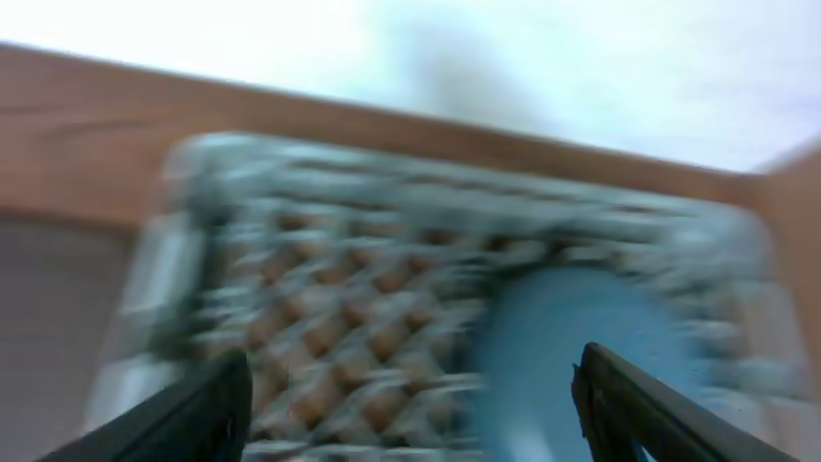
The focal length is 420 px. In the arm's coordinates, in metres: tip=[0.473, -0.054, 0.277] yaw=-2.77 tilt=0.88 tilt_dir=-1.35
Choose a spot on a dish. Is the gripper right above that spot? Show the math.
Dish: at (563, 347)
Spot straight below the gripper: (345, 411)
Offset right in the image ≈ 0.150 m
Offset up in the image ≈ 0.043 m
Image right, in the arm's axes = (cos(yaw), sin(yaw)) = (cos(-2.77), sin(-2.77)) = (-0.932, -0.363)
Image up, in the arm's axes = (-sin(yaw), cos(yaw)) = (0.363, -0.932)
Move = offset right × image right + offset up × image up = 0.150 × (-0.932, -0.363) + 0.043 × (0.363, -0.932) = (-0.124, -0.095) m
Goal = tip + move = (0.473, -0.054) + (-0.124, -0.095) = (0.349, -0.149) m
Distance to move = √((-0.124)² + (-0.095)²) = 0.156 m
Lined up (within 0.02 m)? 0.156 ≥ 0.02, so no
